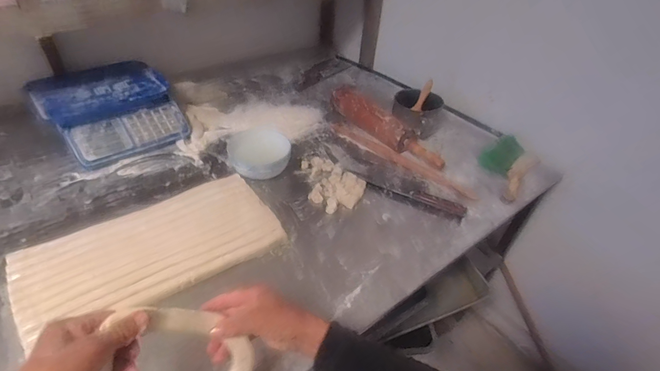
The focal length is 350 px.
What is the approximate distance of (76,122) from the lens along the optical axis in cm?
85.3

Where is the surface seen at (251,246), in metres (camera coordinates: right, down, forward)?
(-0.157, 0.122, 0.690)

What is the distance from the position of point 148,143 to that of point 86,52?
41.7 cm

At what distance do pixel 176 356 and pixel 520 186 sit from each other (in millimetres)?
899

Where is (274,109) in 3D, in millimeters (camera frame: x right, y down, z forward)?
(-185, -253, 1158)

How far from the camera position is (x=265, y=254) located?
691mm

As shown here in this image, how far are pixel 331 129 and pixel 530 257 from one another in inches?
35.81

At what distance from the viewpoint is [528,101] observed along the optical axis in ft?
3.350

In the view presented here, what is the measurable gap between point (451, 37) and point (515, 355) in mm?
1321

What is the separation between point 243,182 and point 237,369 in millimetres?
450

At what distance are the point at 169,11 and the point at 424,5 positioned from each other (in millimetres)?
857

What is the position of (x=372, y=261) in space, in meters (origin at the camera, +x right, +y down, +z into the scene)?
(0.086, 0.154, 0.704)

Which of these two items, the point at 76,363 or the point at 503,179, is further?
the point at 503,179

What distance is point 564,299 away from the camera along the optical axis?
130.2 centimetres

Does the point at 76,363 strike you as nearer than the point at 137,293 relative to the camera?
Yes

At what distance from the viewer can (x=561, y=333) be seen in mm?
1348

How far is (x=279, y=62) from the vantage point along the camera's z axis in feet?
4.859

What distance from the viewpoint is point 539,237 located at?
4.157ft

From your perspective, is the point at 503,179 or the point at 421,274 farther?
the point at 503,179

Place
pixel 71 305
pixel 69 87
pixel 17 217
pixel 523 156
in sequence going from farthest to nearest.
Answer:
pixel 523 156 → pixel 69 87 → pixel 17 217 → pixel 71 305

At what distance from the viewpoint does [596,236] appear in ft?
3.614

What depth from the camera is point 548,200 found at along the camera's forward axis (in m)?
1.158

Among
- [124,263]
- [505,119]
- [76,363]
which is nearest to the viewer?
[76,363]
